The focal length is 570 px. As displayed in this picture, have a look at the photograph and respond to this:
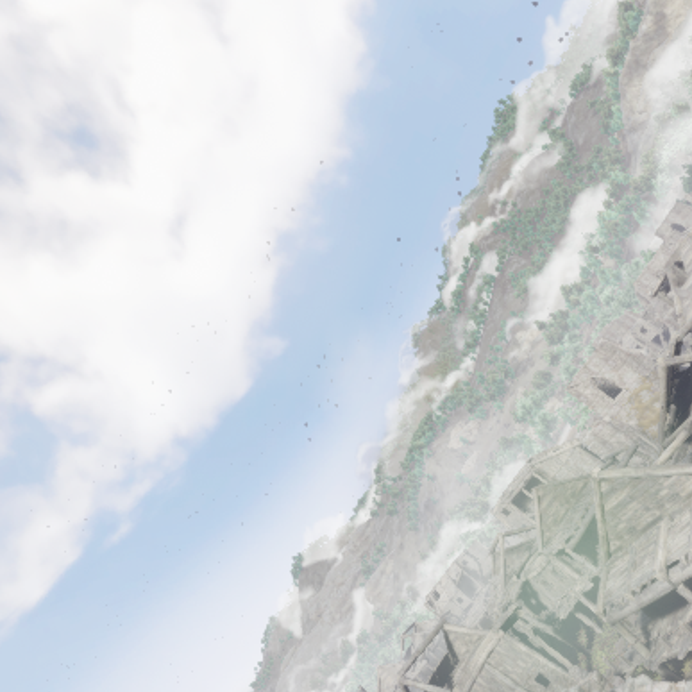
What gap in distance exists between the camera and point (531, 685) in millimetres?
31645

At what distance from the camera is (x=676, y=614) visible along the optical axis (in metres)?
21.7

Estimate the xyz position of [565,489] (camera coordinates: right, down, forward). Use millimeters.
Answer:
(17318, 11287, 41946)

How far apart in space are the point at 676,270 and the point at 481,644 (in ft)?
91.9

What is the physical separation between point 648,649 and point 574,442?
43.4 meters

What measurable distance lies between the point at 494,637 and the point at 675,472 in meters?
19.9

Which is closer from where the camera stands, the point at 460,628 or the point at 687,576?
the point at 687,576

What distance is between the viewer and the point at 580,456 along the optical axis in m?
62.1

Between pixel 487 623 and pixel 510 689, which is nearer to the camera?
pixel 510 689

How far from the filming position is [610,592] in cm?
2238

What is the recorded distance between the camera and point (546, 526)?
131 feet

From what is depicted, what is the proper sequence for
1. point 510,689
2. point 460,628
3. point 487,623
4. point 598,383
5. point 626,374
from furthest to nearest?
1. point 487,623
2. point 598,383
3. point 626,374
4. point 460,628
5. point 510,689

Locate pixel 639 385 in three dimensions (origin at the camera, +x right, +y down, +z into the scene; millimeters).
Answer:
(27073, 3800, 49757)

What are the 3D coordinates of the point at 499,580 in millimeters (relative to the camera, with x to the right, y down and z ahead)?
(13817, 20892, 47313)

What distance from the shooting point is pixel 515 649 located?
3313cm

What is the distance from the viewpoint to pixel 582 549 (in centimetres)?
3834

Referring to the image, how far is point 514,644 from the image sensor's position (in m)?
33.4

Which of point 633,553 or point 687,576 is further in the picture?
point 633,553

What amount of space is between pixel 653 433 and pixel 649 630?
104 ft

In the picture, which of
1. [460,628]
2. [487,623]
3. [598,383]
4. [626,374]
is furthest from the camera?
[487,623]

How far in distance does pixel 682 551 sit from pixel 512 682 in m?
18.5

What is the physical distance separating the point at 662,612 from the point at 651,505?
19.2 ft

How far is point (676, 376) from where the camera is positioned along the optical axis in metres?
29.8
